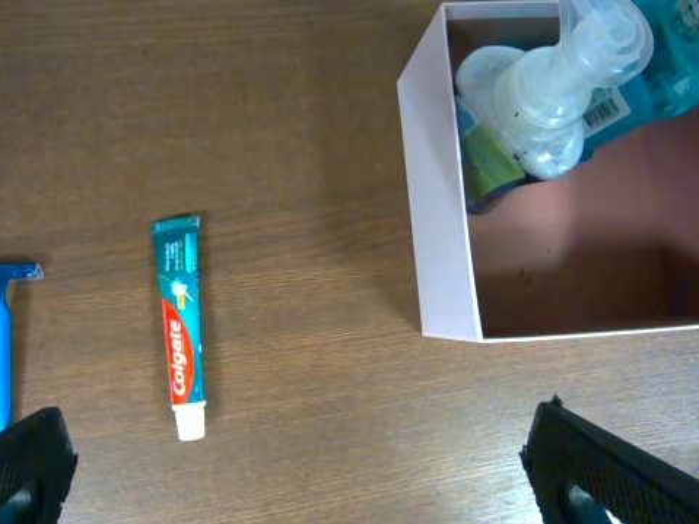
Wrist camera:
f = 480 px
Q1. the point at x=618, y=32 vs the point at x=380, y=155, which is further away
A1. the point at x=380, y=155

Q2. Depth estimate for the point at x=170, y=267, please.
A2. Its depth is about 30.2 centimetres.

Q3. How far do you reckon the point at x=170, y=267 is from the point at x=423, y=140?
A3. My estimate is 18.6 centimetres.

